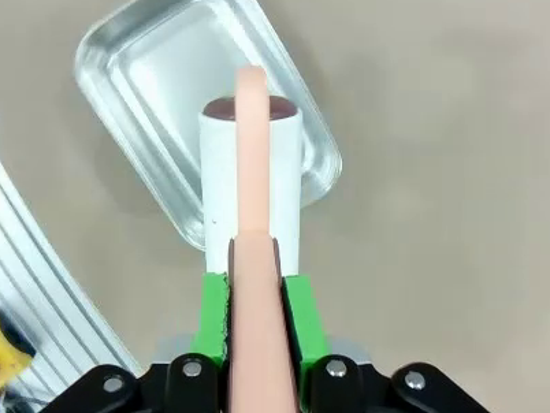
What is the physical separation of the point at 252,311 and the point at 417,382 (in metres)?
0.047

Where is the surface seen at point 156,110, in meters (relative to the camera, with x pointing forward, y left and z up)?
(0.376, 0.093, 0.075)

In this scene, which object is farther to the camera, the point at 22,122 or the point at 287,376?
the point at 22,122

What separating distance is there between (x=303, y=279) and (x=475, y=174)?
32.1 centimetres

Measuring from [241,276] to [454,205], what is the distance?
322mm

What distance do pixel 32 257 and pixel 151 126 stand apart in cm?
28.5

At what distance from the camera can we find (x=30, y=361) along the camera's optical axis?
541mm

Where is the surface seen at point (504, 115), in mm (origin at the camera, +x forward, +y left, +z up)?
(403, -203, 79)

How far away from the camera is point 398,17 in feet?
1.237

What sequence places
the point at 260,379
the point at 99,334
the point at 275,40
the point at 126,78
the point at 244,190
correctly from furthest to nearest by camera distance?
the point at 99,334 > the point at 126,78 > the point at 275,40 > the point at 244,190 > the point at 260,379

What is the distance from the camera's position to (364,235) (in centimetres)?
41.6

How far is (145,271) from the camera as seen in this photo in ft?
1.335

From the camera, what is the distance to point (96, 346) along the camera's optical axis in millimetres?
576

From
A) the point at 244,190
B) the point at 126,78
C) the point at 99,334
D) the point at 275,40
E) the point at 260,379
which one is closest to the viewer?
the point at 260,379

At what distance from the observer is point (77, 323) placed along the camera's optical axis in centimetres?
56.8

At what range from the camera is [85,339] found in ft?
1.881

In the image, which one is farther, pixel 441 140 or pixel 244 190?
pixel 441 140

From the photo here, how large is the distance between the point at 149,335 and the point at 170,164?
0.154 meters

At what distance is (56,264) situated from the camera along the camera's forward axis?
549mm

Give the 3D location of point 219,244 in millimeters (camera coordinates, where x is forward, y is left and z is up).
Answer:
(199, 22, -15)

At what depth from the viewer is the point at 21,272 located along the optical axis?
0.548 m

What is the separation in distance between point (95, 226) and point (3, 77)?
5.85 inches

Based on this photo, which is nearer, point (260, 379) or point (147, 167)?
point (260, 379)
